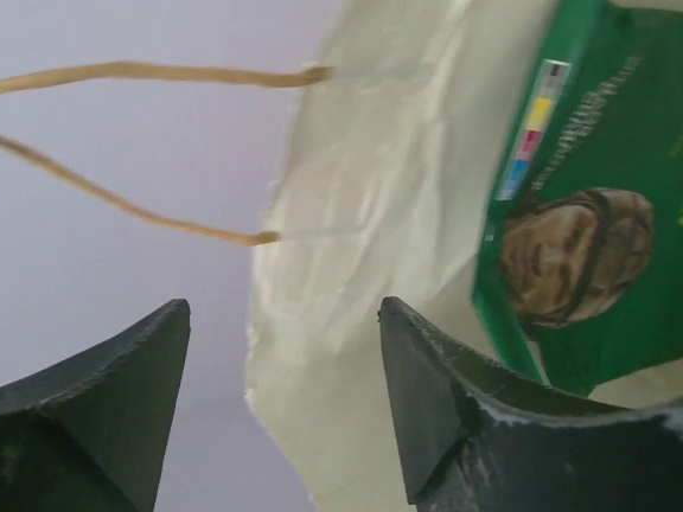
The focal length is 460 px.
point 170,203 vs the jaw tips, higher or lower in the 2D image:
higher
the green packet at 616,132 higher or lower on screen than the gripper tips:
higher
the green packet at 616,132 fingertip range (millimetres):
160
